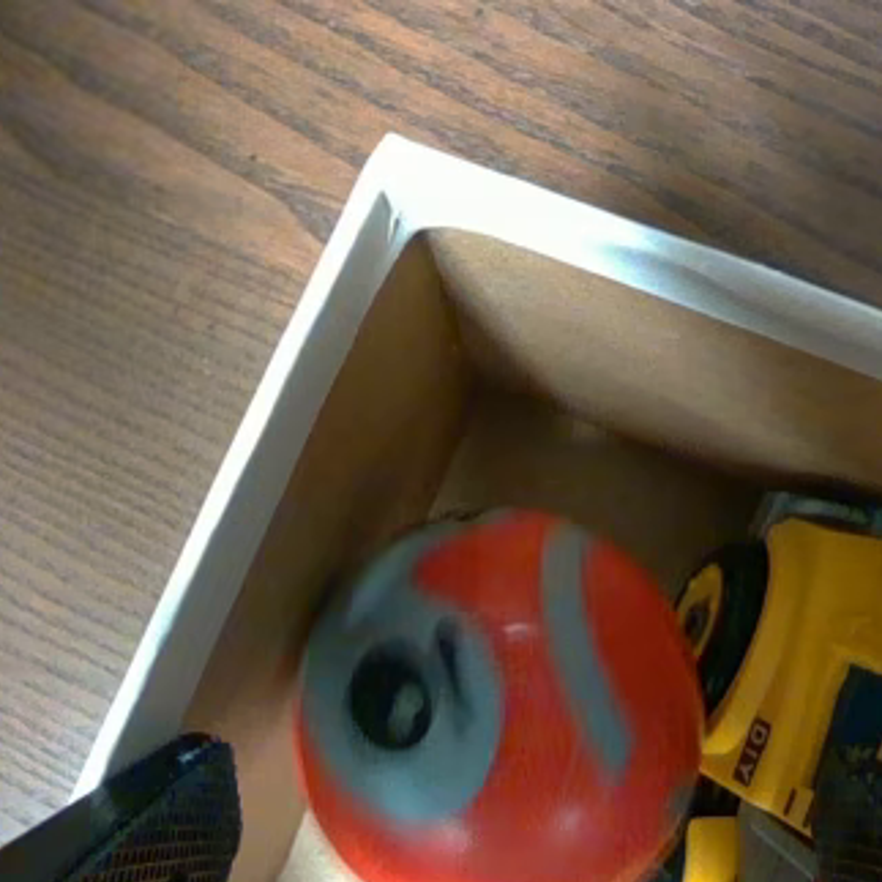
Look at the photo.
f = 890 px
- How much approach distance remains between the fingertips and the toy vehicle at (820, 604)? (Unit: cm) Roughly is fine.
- 4 centimeters
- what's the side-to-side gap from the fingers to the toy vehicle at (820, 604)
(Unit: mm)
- 44 millimeters right
